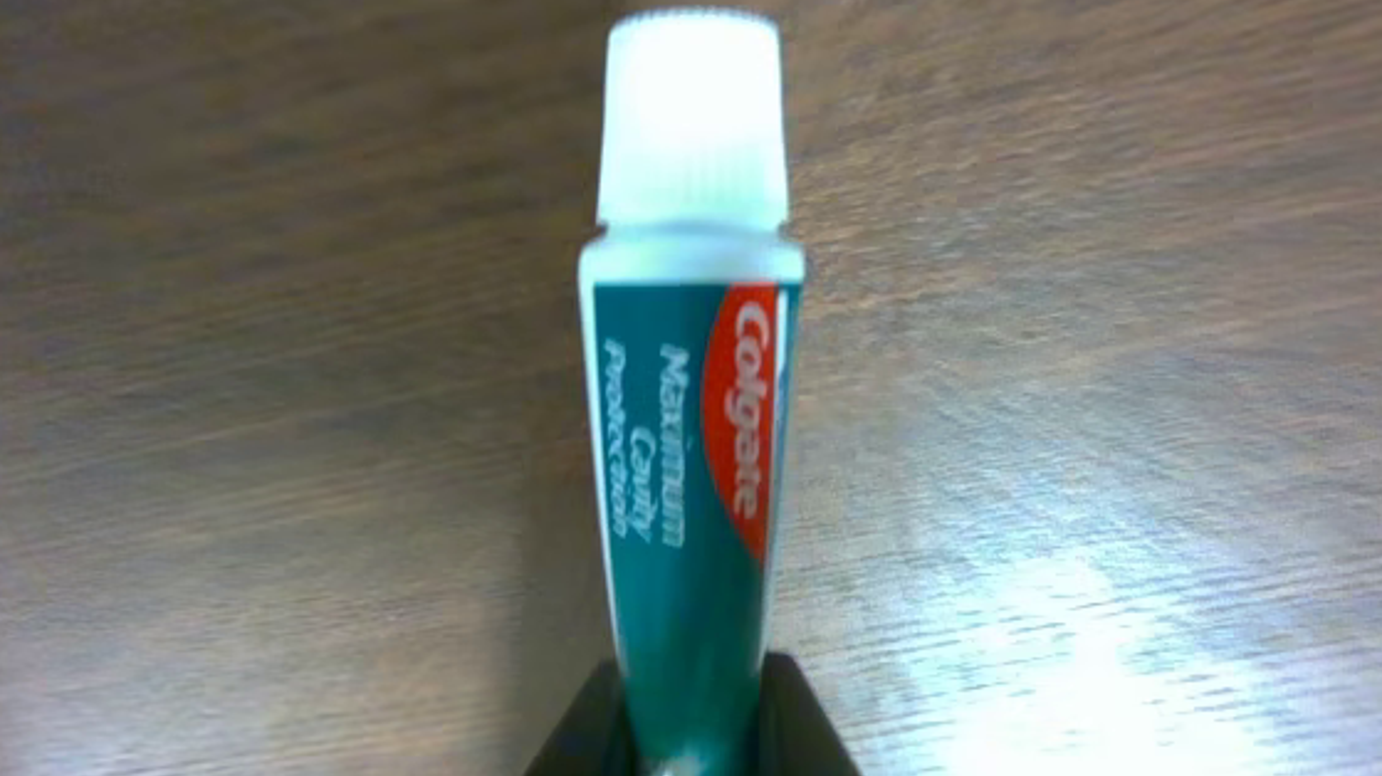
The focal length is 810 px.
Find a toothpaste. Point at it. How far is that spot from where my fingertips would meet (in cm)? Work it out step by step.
Where the fingertips would meet: pixel (671, 701), depth ≈ 9.5 cm
Toothpaste: pixel (693, 273), depth ≈ 6.7 cm
Ahead = object depth - fingertip depth = 6.7 - 9.5 = -2.8 cm
Right of the fingertips ≈ 0.2 cm
Down from the fingertips ≈ -4.6 cm
Distance = √(ahead² + right² + down²) = √((-2.8)² + 0.2² + (-4.6)²) = 5.4 cm
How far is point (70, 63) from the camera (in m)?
0.107
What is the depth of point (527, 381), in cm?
11.4
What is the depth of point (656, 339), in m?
0.067
